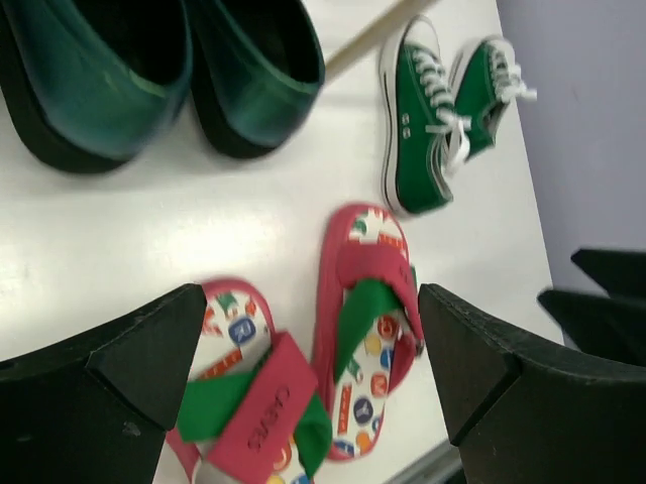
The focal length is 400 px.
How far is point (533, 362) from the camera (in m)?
0.07
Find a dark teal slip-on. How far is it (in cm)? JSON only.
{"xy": [95, 71], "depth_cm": 18.6}
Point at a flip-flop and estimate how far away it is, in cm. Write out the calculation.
Pixel: (373, 257)
Edge pixels: (362, 454), (377, 206)
Apparent size = sqrt((377 - 362)**2 + (454 - 206)**2) = 248 px
Real size ~ 24.4 cm
Depth = focal length * real size / apparent size = 400 * 24.4 / 248 = 39.4 cm
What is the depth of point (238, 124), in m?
0.29
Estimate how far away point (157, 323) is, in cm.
11.0
